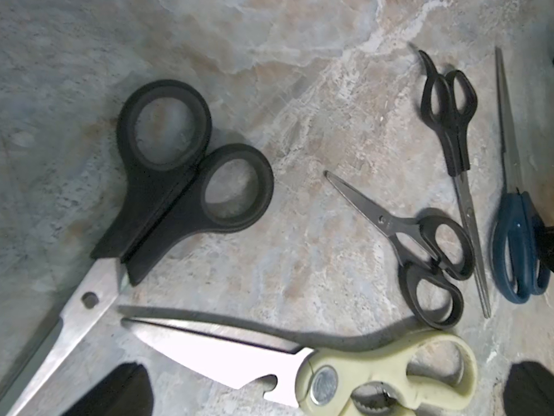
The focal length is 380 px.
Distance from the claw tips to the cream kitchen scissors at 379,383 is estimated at 11 cm.
